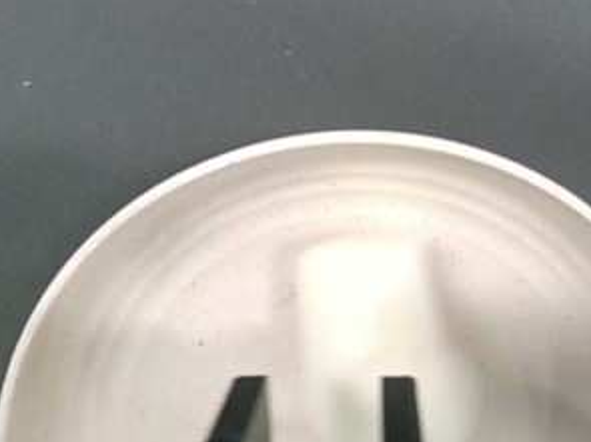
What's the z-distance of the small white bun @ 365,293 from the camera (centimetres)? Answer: 22.3
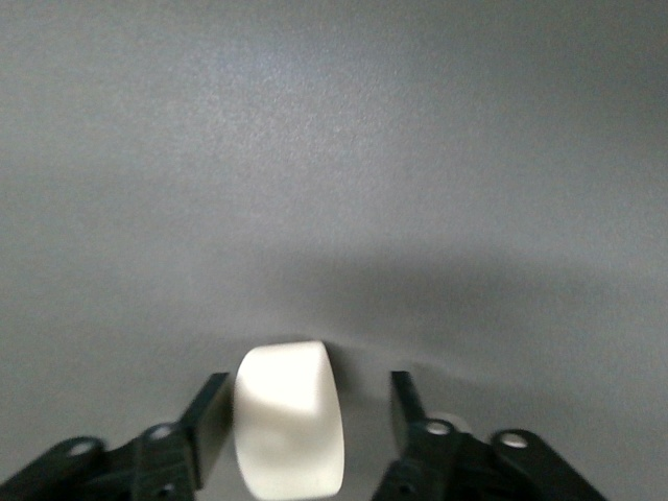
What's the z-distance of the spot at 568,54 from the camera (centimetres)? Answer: 15.5
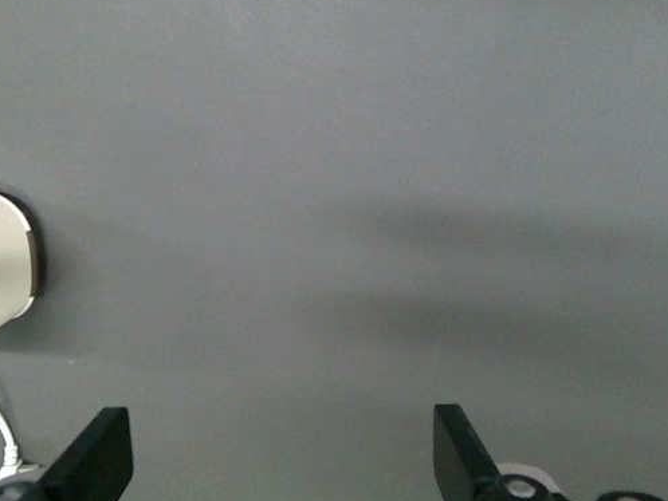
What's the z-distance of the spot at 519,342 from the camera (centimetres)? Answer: 50.9
